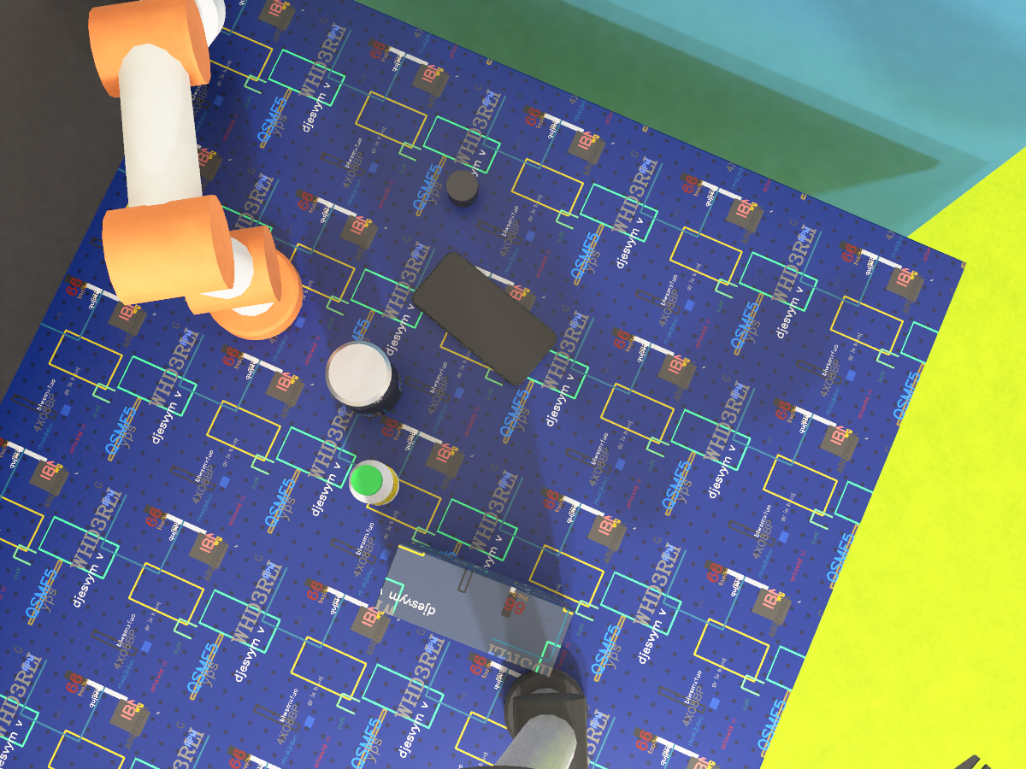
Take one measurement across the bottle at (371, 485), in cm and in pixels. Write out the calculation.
Real size ≈ 4.2 cm
Edges: (364, 501), (383, 464)
Size in pixels = √((383 − 364)² + (501 − 464)²) = 42 px
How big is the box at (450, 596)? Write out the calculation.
Real size ≈ 16.8 cm
Edges: (388, 572), (562, 640)
Size in pixels = √((562 − 388)² + (640 − 572)²) = 187 px
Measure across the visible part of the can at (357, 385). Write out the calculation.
Real size ≈ 6.4 cm
Edges: (341, 402), (387, 356)
Size in pixels = √((387 − 341)² + (402 − 356)²) = 65 px
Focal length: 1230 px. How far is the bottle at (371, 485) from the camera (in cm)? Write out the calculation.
Distance = focal length × real size / size in pixels = 1230 × 4.2 / 42 = 123.0 cm
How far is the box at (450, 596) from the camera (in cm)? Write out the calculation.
Distance = focal length × real size / size in pixels = 1230 × 16.8 / 187 = 110.5 cm
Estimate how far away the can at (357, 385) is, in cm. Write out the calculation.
Distance = focal length × real size / size in pixels = 1230 × 6.4 / 65 = 121.1 cm
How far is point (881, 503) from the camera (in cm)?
222.4
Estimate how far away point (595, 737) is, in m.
1.293
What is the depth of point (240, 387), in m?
1.339
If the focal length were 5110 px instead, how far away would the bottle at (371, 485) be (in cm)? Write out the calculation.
Distance = focal length × real size / size in pixels = 5110 × 4.2 / 42 = 511.0 cm
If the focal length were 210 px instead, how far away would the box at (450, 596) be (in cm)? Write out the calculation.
Distance = focal length × real size / size in pixels = 210 × 16.8 / 187 = 18.9 cm
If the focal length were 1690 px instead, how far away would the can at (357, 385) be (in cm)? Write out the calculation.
Distance = focal length × real size / size in pixels = 1690 × 6.4 / 65 = 166.4 cm
